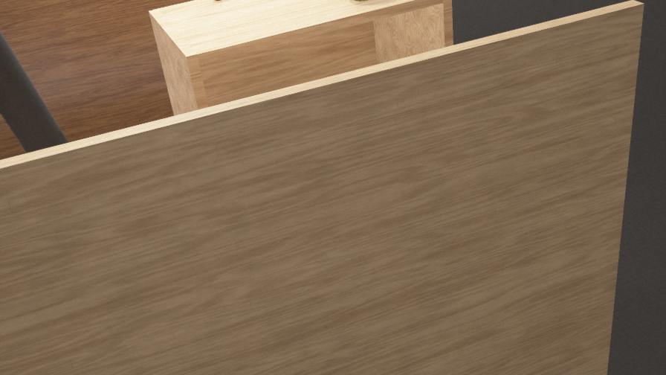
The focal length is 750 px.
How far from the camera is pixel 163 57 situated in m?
1.348

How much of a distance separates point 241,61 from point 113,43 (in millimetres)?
433

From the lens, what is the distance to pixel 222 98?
1484mm

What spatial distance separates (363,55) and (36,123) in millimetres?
738

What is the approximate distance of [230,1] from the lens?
1346 mm

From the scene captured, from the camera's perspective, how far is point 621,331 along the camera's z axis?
2.135 metres

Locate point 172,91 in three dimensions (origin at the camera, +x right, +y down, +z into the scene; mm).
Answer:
(-297, -176, 1382)

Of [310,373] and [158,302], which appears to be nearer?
[158,302]

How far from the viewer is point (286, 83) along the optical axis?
5.005 feet

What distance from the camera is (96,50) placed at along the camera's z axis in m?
1.727

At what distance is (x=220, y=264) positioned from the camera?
86.0cm

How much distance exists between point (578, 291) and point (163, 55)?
805mm

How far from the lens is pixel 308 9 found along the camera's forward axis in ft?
4.120

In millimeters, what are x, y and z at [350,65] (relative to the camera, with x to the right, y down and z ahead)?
(37, -254, 1567)

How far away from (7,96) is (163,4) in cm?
79.2

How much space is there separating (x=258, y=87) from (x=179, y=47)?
1.162 ft

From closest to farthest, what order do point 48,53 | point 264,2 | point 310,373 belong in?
point 310,373, point 264,2, point 48,53

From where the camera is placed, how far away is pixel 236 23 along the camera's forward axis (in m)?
1.234

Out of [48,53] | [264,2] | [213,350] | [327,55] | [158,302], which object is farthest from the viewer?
[48,53]

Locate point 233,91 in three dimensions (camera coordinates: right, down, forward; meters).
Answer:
(-0.198, -0.189, 1.486)

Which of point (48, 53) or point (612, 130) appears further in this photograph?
point (48, 53)

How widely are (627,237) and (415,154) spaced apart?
1857mm
